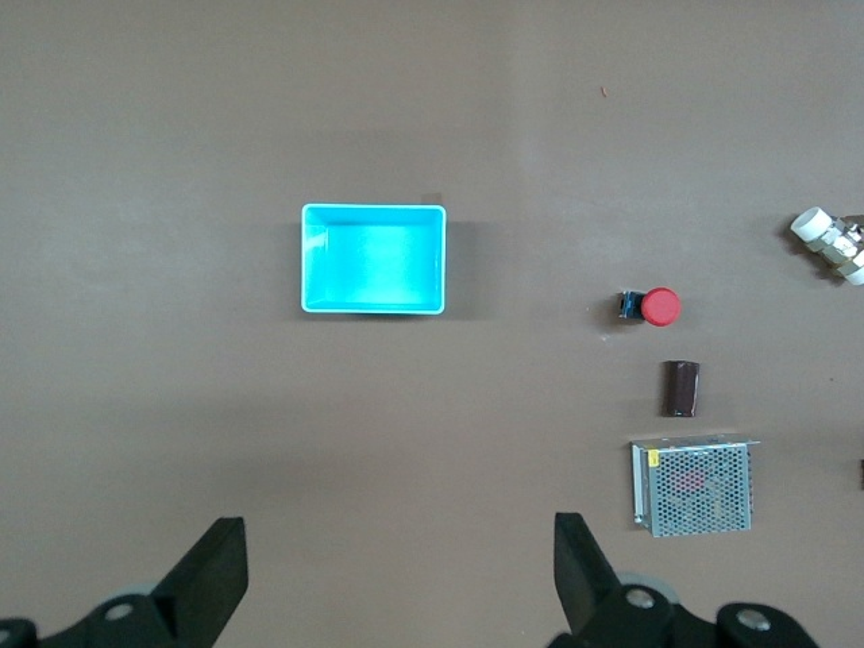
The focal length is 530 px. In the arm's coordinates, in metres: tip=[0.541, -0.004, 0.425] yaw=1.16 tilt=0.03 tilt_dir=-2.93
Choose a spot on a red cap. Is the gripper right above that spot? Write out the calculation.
Red cap: at (662, 304)
Going straight down, the gripper lands at: (435, 361)
Gap right in the picture ≈ 0.225 m
Gap up in the picture ≈ 0.061 m
Picture right, in the arm's axes = (cos(yaw), sin(yaw)) = (cos(1.16), sin(1.16)) = (0.399, 0.917)
Picture up, in the arm's axes = (-sin(yaw), cos(yaw)) = (-0.917, 0.399)
Move = gap right · picture right + gap up · picture up = 0.225 · (0.399, 0.917) + 0.061 · (-0.917, 0.399) = (0.034, 0.231) m
New position = tip + move = (0.541, -0.004) + (0.034, 0.231) = (0.575, 0.227) m
Distance to move = √(0.034² + 0.231²) = 0.233 m
Lined up (within 0.02 m)? 0.233 ≥ 0.02, so no
